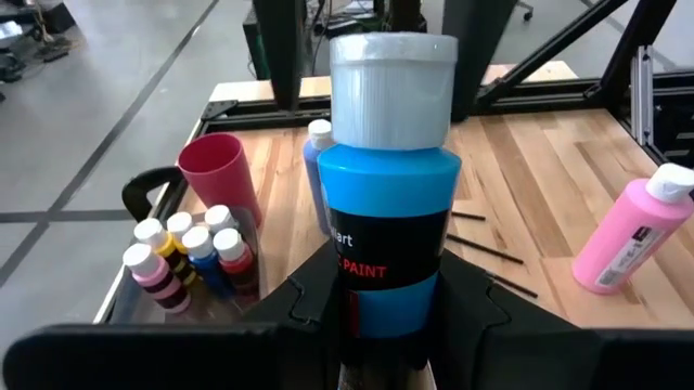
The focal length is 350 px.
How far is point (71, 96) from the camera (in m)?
2.681
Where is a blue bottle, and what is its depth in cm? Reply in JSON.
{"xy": [317, 140], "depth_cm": 37.6}
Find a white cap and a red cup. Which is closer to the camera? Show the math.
White cap: pixel (670, 183), depth ≈ 28.8 cm
Red cup: pixel (228, 172), depth ≈ 40.2 cm
Comparison: 28.8 < 40.2
Closer to the camera: white cap
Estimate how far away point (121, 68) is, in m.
2.968
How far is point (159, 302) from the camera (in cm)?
39.3
